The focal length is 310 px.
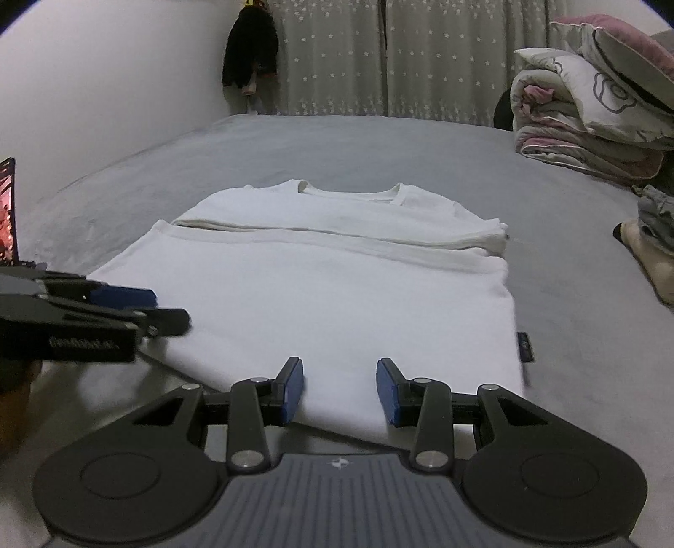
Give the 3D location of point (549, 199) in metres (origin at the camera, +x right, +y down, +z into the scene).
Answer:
(0.345, -0.153, 0.412)

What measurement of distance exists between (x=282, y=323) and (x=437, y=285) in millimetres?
111

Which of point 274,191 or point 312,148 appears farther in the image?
point 312,148

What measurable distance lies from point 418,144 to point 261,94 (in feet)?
7.535

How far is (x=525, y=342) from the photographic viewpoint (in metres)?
0.167

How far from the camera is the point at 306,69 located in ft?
6.837

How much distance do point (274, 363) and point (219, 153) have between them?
778 millimetres

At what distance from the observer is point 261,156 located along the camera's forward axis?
2.130 feet

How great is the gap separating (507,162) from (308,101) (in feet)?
7.191

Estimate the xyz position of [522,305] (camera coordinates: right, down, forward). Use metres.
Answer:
(0.141, 0.010, 0.212)

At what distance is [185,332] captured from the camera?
192 mm

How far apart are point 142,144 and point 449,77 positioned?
221.7 centimetres

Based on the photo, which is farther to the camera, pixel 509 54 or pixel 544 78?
pixel 509 54

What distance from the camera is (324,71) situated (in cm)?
205.8

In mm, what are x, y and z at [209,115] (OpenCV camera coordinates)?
(-1071, -1462, 2120)

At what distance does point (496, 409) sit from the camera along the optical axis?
0.074m

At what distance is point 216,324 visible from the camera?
0.652ft

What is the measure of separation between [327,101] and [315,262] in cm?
248.6

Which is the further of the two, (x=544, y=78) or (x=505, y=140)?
(x=505, y=140)

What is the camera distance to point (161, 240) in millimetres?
304

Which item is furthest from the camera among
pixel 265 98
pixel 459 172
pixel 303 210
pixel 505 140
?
pixel 265 98

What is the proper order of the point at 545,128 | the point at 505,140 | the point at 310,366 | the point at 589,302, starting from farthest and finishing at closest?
1. the point at 505,140
2. the point at 545,128
3. the point at 589,302
4. the point at 310,366

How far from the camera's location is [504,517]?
3.6cm
